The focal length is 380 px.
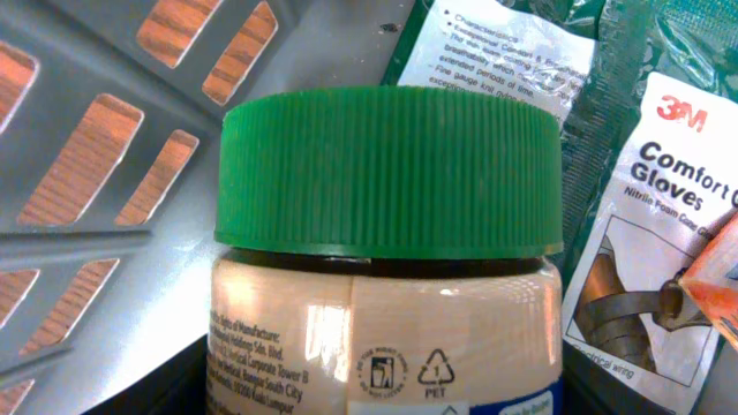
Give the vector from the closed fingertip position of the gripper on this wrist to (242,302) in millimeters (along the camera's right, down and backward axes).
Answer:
(-20, -18, 34)

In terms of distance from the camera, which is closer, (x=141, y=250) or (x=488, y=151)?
(x=488, y=151)

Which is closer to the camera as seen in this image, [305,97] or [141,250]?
[305,97]

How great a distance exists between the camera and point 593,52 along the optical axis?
0.117 m

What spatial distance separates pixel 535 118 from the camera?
6.5 centimetres

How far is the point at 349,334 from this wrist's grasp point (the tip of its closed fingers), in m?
0.044

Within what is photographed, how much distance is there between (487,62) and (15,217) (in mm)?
121

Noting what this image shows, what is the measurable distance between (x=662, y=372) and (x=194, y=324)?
142 millimetres

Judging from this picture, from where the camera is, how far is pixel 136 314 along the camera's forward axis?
112mm

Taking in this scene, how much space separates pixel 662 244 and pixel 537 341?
0.251 feet

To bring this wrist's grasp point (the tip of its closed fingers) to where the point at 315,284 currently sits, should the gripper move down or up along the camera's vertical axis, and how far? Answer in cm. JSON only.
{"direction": "up", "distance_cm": 2.2}

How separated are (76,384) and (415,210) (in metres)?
0.119

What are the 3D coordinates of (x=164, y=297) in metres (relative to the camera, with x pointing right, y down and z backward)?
(-0.064, 0.028, -0.115)

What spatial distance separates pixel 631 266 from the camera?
0.109 m

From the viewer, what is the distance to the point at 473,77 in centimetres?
11.8

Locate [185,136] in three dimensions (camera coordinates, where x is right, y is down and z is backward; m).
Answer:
(-0.047, -0.018, -0.094)

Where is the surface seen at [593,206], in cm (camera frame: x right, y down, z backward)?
(6.6, 0.0, -11.0)

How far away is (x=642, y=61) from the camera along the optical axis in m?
0.115

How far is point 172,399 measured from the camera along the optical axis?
0.061 metres

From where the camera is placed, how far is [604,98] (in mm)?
113

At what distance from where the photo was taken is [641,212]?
0.110 meters

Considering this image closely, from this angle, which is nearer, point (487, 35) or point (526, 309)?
point (526, 309)

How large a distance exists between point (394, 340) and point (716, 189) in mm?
117

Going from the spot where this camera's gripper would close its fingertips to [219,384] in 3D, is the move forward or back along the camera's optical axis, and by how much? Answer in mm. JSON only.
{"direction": "back", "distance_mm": 31}

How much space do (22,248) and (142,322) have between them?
0.181ft
